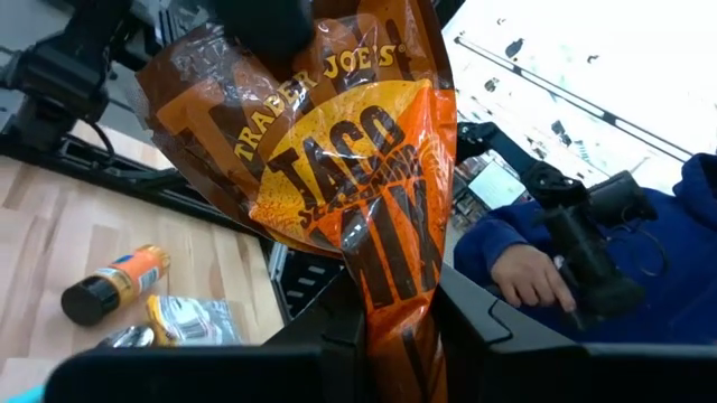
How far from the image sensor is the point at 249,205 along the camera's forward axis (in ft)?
0.265

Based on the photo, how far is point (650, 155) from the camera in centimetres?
305.5

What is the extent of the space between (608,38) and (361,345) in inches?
169.29

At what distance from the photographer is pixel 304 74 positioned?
0.266ft

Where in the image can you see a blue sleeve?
(538,240)

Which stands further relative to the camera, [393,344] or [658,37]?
[658,37]

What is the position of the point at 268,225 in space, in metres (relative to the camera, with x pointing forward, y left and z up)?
(0.079, 0.020, -0.004)

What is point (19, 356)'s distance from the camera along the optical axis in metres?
0.310

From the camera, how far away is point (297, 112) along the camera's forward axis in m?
0.080

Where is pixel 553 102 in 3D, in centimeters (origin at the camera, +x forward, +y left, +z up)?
(363.9, -194.3, 103.7)

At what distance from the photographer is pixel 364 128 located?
7.8 centimetres

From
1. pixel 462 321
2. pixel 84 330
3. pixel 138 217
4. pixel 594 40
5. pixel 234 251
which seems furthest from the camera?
pixel 594 40

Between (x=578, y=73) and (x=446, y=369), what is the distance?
13.919 feet

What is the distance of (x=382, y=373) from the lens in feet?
0.231

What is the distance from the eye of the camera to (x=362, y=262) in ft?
0.229

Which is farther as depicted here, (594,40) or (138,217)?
(594,40)

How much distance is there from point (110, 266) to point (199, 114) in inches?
15.53

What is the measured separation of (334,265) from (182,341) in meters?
0.485
